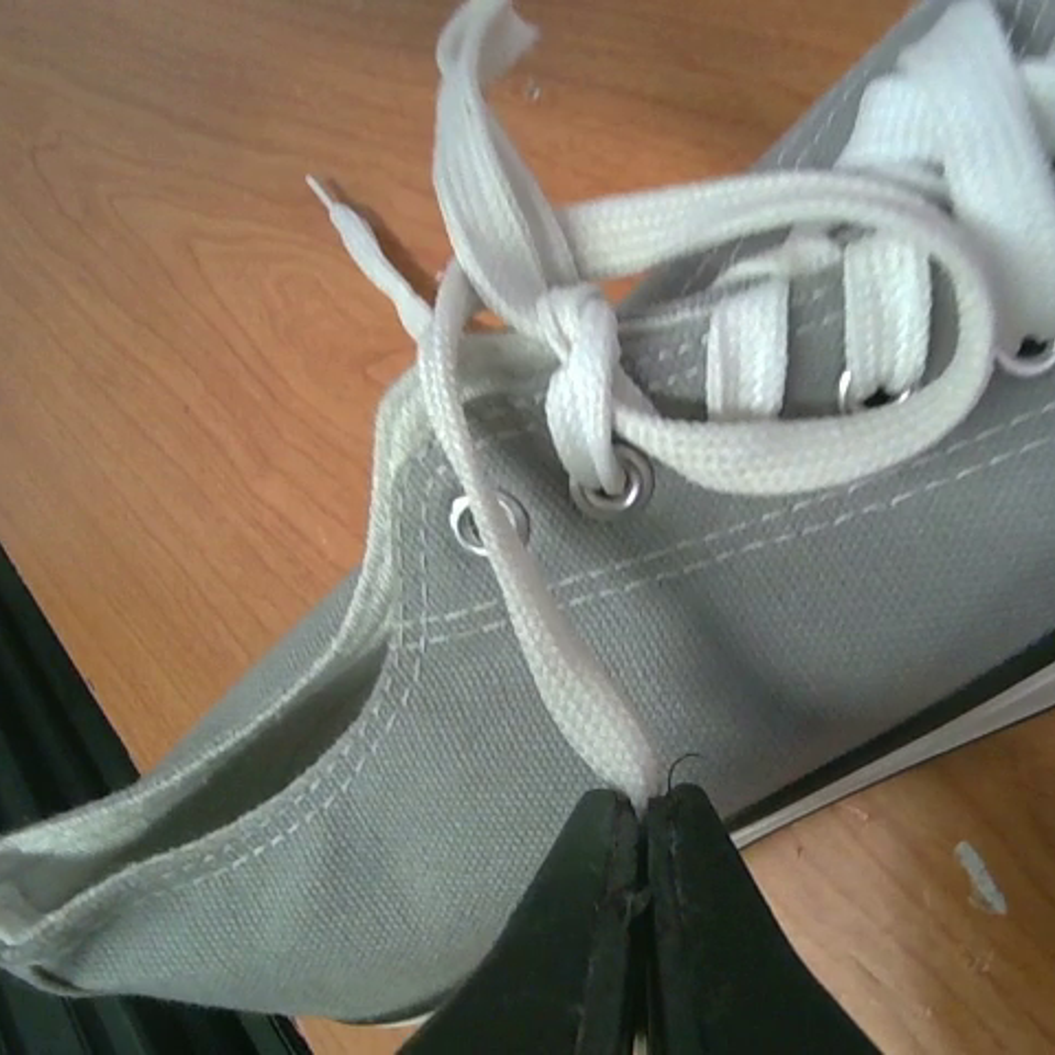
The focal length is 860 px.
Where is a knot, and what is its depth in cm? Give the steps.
Position in the image: (574, 317)
Edges: (572, 287), (595, 488)
Span in pixels = sqrt((595 - 572)^2 + (488 - 287)^2) = 202 px
Real span: about 2.2 cm
Distance = focal length * real span / span in pixels = 860 * 2.2 / 202 = 9.4 cm
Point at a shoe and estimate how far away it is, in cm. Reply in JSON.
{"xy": [954, 423], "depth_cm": 8.8}
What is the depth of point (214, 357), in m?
0.254
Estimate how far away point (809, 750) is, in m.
0.106
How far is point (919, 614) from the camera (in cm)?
9.9
